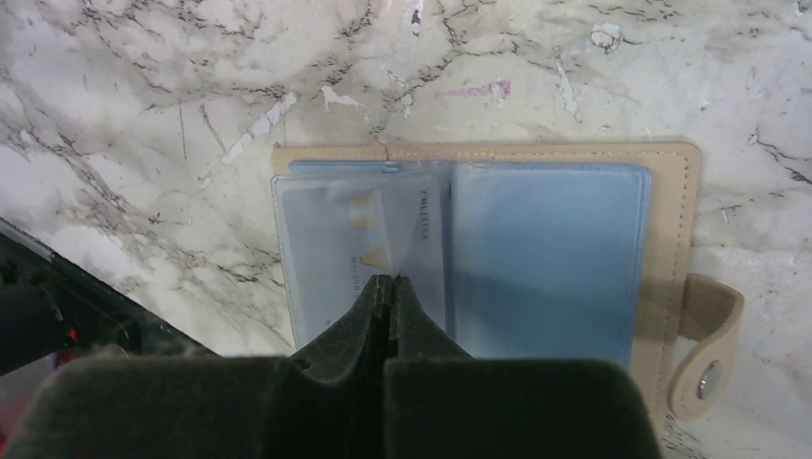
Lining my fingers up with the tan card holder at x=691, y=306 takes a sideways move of 9.3cm right.
